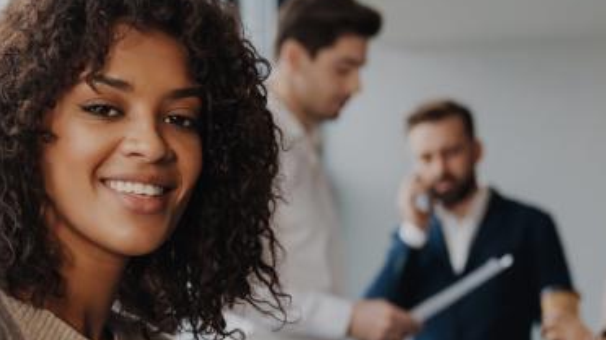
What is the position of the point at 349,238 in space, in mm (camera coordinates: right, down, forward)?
(237, 349, 7012)

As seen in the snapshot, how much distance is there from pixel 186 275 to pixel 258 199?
0.40ft

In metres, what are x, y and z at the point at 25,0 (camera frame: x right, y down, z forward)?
(-0.29, -0.18, 1.45)

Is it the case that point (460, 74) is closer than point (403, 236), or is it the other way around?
point (403, 236)

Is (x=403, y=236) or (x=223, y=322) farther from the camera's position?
(x=403, y=236)

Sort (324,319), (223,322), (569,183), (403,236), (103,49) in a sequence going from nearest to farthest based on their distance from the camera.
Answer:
(103,49)
(223,322)
(324,319)
(403,236)
(569,183)

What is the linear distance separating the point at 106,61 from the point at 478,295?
7.79ft

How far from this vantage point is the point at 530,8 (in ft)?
21.1

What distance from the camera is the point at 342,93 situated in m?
3.08

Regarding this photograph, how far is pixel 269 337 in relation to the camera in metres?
2.79

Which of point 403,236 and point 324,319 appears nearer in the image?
point 324,319

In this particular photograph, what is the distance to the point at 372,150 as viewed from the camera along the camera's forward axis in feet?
23.3

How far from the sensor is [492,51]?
7.11 metres

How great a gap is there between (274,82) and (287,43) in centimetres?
9

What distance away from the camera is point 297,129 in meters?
2.88

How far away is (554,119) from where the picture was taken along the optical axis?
276 inches

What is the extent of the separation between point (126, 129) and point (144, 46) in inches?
3.7

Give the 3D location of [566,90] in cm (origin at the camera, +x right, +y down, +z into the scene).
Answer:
(135, -41, 704)

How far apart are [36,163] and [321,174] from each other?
5.08 feet

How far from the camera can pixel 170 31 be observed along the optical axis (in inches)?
57.4

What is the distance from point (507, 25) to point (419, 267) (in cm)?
321

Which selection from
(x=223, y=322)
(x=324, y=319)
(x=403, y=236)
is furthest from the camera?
(x=403, y=236)

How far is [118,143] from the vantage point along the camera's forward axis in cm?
138
